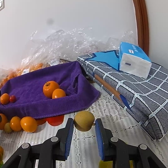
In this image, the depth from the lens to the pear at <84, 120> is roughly 0.11 metres.
